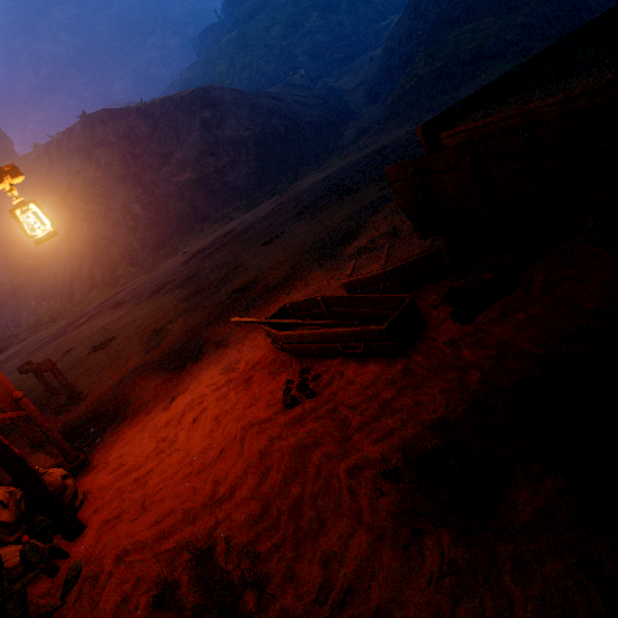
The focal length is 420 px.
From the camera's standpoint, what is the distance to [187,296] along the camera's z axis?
1102 centimetres

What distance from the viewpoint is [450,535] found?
2.14m

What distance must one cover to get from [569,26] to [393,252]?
21449mm

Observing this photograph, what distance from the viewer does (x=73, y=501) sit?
13.1 feet

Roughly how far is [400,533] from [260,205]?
23160mm

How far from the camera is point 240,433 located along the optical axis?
384 centimetres

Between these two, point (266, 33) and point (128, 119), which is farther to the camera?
point (266, 33)

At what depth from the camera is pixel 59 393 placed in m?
8.71

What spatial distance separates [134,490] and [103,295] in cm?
2233

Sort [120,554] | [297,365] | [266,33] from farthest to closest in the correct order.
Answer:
[266,33] → [297,365] → [120,554]

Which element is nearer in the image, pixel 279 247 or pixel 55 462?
pixel 55 462

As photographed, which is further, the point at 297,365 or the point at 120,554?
the point at 297,365

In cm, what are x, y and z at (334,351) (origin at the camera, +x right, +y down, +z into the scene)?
(25, 41, 418)

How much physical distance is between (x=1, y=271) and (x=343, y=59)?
4634cm

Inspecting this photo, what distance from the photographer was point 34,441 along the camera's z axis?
588 cm

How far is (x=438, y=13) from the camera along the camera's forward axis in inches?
1095

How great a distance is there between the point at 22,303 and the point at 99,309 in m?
19.2

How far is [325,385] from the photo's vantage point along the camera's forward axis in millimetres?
3911

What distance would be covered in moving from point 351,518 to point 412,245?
312 centimetres

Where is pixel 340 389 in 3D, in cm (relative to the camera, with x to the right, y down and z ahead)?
(28, 70, 373)

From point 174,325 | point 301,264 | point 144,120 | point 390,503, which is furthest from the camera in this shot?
point 144,120

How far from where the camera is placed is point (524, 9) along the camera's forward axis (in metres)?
21.9

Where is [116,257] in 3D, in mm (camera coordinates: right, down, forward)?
(-13143, -3555, 27736)
